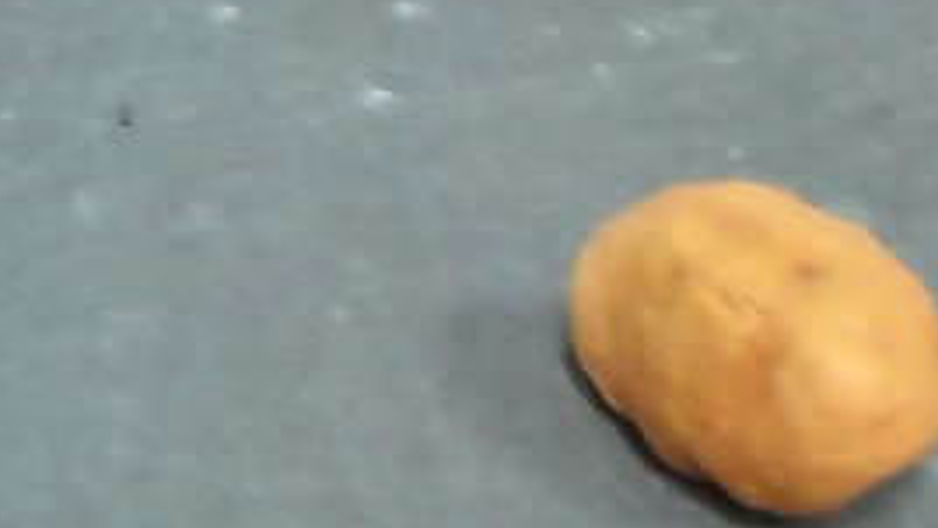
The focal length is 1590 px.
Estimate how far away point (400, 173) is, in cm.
45.4
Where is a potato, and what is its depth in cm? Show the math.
Position in the image: (778, 358)
Opposite edges: (651, 445), (873, 237)
Apparent size = sqrt((873 - 651)^2 + (445 - 237)^2) = 304 px
Real size ≈ 6.2 cm
Depth = focal length * real size / apparent size = 1590 * 6.2 / 304 = 32.4 cm
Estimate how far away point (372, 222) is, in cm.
42.9
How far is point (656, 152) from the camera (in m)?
0.470
